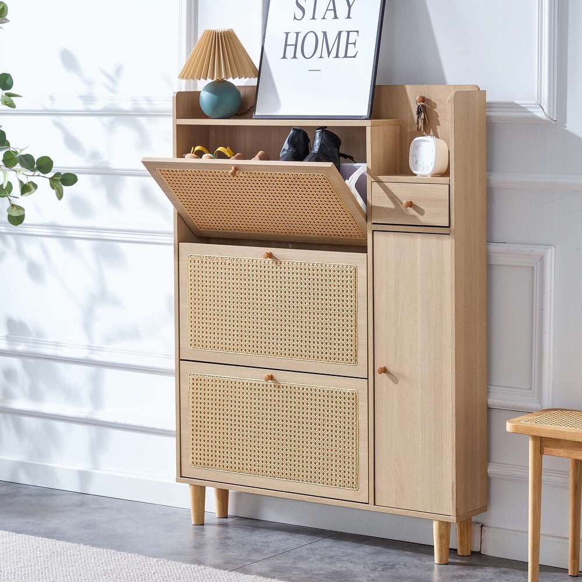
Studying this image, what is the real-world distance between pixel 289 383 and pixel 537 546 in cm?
109

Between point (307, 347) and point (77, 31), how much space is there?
178cm

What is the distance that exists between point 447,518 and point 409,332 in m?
0.56

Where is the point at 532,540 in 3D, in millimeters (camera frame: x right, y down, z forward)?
(662, 684, 5008)

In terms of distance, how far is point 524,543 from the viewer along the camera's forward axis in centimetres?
563

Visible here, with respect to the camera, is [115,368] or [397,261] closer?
[397,261]

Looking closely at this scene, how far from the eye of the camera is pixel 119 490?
6.86m

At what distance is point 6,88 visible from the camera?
6.51m

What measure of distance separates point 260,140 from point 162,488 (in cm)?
141

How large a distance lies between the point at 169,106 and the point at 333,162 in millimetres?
1080

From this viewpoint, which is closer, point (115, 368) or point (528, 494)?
point (528, 494)

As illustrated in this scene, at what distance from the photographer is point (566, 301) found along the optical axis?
17.7ft

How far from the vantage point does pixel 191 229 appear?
20.2 ft

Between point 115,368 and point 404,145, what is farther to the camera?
point 115,368

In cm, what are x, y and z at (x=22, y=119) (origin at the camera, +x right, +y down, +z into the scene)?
(-103, -66, 700)

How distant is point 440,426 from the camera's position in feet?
17.6

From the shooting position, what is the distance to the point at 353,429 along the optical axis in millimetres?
5597

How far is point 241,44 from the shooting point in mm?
5872

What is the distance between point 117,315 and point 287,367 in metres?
1.24

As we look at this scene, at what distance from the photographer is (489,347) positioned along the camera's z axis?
18.5 ft

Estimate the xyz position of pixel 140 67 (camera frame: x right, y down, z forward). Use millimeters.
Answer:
(-539, -799, 6550)
